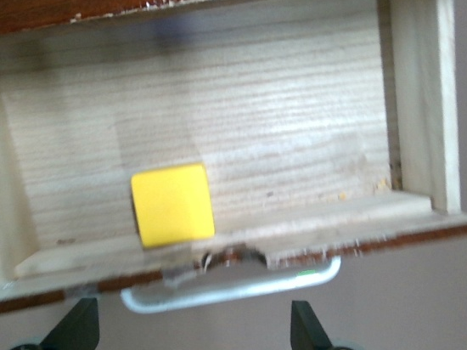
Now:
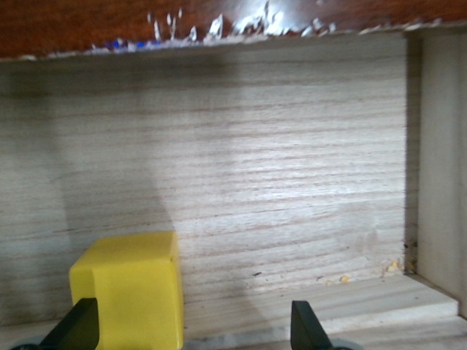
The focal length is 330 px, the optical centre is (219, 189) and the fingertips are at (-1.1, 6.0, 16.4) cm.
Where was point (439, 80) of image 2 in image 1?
[403, 24]
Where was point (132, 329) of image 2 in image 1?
[177, 219]
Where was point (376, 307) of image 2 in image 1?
[365, 208]
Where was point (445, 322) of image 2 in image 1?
[420, 214]
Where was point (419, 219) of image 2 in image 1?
[400, 142]
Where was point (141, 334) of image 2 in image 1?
[183, 222]
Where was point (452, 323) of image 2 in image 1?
[426, 215]
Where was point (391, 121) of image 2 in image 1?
[369, 64]
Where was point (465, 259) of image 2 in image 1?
[433, 162]
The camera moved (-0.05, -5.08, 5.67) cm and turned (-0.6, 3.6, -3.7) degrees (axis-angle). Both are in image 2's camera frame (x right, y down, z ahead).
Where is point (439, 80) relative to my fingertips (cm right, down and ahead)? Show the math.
Match in image 1: (403, 24)
Lens distortion: small
Corrected for the turn = (403, 24) rotated by (0.6, -3.6, 3.7) degrees = (387, 36)
Shift in x = 387 - 439 = -52 px
Pixels from centre = 387 - 219 = 168 px
Depth = (focal length * move right - pixels from centre * move ahead) / shift = (330 * (-0.05) - 168 * 5.67) / (-52) = (-16.5 - 952.56) / (-52) = -969.06 / (-52) = 18.6 cm
Right of the camera ≈ 12.5 cm
Down from the camera ≈ -6.3 cm
From the fingertips = (right, down, depth) - fingertips = (12.5, -6.3, 18.6) - (-1.1, 6.0, 16.4) = (13.6, -12.3, 2.2) cm
Between the fingers? no
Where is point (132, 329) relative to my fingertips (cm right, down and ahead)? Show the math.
Match in image 1: (177, 219)
Lens distortion: small
Corrected for the turn = (177, 219) rotated by (0.6, -3.6, 3.7) degrees = (154, 212)
Shift in y = 212 - 329 = -117 px
Pixels from centre = 212 - 189 = 23 px
Depth = (focal length * move down - pixels from centre * move ahead) / shift = (330 * (-5.08) - 23 * 5.67) / (-117) = (-1676.4 - 130.41) / (-117) = -1806.81 / (-117) = 15.4 cm
Right of the camera = (x - centre x) * depth / focal length = (132 - 219) * 15.4 / 330 = -4.1 cm
Down from the camera = (y - centre y) * depth / focal length = (329 - 189) * 15.4 / 330 = 6.5 cm
From the fingertips = (right, down, depth) - fingertips = (-4.1, 6.5, 15.4) - (-1.1, 6.0, 16.4) = (-3.0, 0.5, -1.0) cm
Between the fingers? maybe
